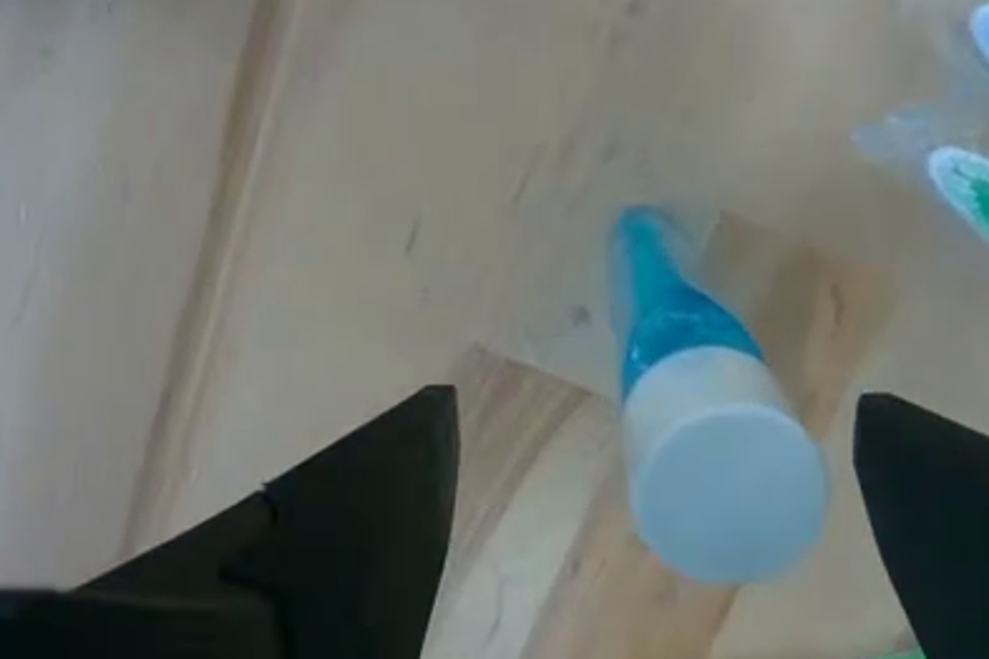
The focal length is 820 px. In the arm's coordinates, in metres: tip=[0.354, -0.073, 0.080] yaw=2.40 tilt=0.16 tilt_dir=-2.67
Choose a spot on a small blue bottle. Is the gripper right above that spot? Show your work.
Small blue bottle: at (693, 421)
Where the gripper would land: (661, 422)
Offset right in the picture ≈ 0.001 m
Offset up in the picture ≈ 0.006 m
Picture right, in the arm's axes = (cos(yaw), sin(yaw)) = (cos(2.40), sin(2.40)) = (-0.737, 0.675)
Picture up, in the arm's axes = (-sin(yaw), cos(yaw)) = (-0.675, -0.737)
Move = offset right × picture right + offset up × picture up = 0.001 × (-0.737, 0.675) + 0.006 × (-0.675, -0.737) = (-0.005, -0.004) m
Goal = tip + move = (0.354, -0.073) + (-0.005, -0.004) = (0.349, -0.077) m
Length of the move = √((-0.005)² + (-0.004)²) = 0.006 m
Lined up (within 0.02 m)? 0.006 < 0.02, so yes
